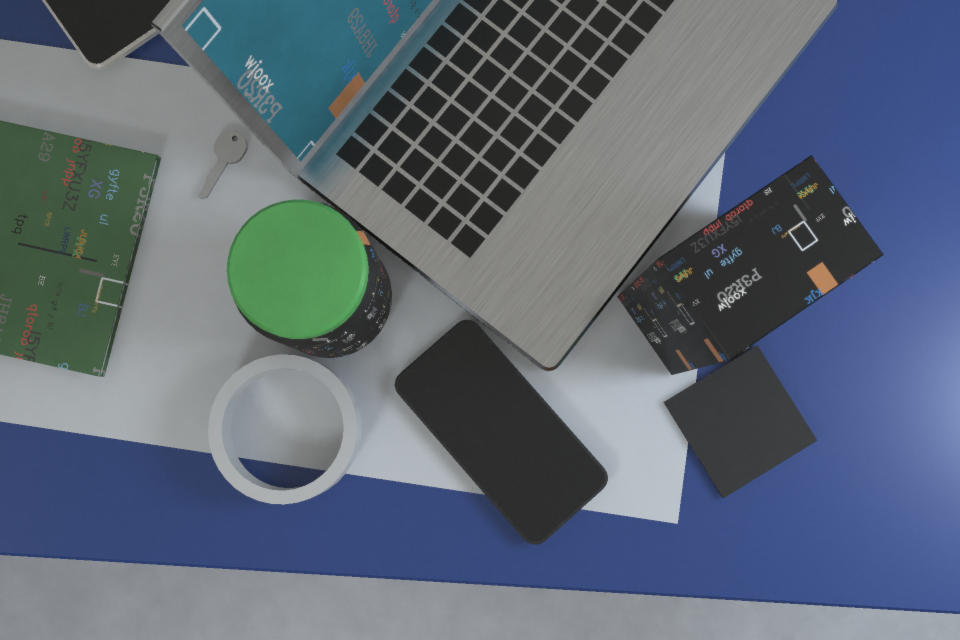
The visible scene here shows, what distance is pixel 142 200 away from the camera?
663 mm

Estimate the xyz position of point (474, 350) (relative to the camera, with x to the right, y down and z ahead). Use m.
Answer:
(-0.004, 0.020, 0.654)

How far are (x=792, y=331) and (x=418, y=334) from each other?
24.4 cm

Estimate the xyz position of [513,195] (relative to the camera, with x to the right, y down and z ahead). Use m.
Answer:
(0.022, -0.081, 0.660)

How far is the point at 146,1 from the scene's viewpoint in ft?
2.224

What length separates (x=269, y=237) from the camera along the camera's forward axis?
21.26 inches

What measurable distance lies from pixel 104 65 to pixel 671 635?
979mm

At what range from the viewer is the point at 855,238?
1.676ft

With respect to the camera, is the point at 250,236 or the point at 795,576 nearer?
the point at 250,236

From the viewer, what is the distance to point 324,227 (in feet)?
1.773

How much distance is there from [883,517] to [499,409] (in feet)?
0.840

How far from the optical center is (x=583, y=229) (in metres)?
0.658

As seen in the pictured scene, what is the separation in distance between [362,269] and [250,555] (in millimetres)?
226

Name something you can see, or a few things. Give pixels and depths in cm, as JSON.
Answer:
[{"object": "jar", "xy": [309, 279], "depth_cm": 53.8}, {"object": "box", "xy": [749, 270], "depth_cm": 50.9}]

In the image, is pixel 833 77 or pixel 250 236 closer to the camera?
pixel 250 236

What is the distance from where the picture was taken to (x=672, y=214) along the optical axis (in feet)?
2.163

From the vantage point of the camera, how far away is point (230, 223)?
67.1cm
